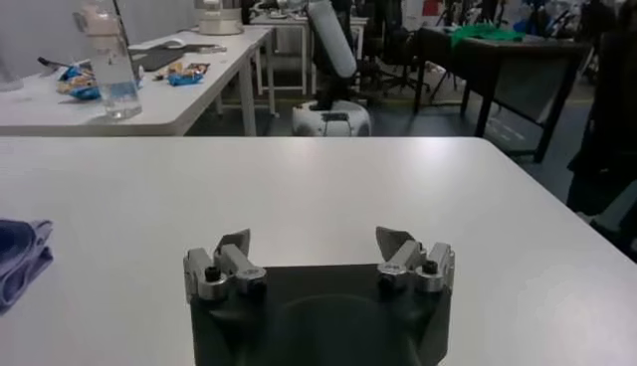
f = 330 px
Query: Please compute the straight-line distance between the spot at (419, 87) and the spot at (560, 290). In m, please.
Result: 3.01 meters
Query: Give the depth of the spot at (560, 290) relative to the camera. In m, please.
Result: 0.29 meters
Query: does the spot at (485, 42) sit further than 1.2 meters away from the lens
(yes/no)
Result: yes
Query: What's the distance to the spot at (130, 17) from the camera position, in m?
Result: 2.85 meters
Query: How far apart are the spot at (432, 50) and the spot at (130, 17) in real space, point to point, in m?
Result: 2.58 meters
